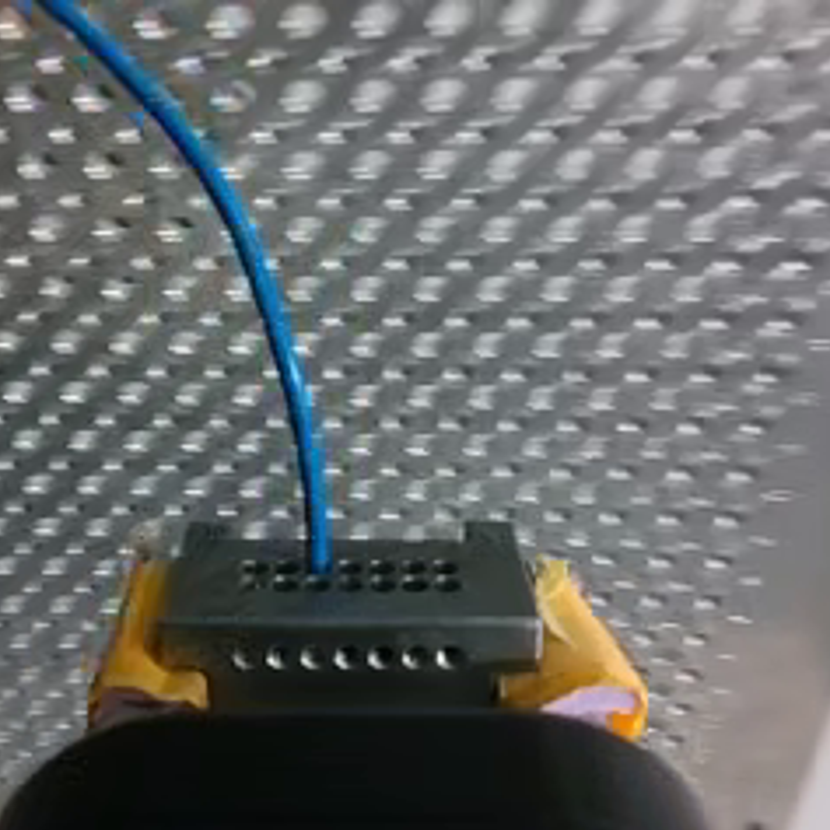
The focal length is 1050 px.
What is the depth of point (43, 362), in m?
0.36
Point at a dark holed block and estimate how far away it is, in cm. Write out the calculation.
Location: (400, 632)
Opposite edges: (162, 618), (533, 614)
Apparent size = sqrt((533 - 162)^2 + (618 - 614)^2) = 371 px
Physical size ≈ 4.1 cm
Distance from the camera = focal length * physical size / apparent size = 1050 * 4.1 / 371 = 11.6 cm
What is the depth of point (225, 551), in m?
0.13
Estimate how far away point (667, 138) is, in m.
0.30
